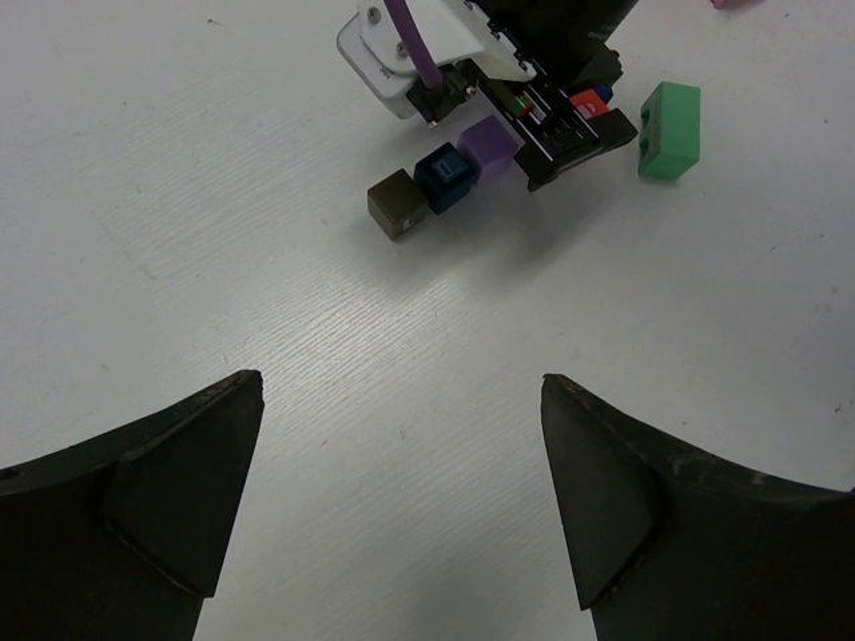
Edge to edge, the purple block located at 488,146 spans 0.032 m.
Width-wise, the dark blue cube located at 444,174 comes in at 0.035 m.
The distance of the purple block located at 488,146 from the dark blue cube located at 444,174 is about 0.037 m.
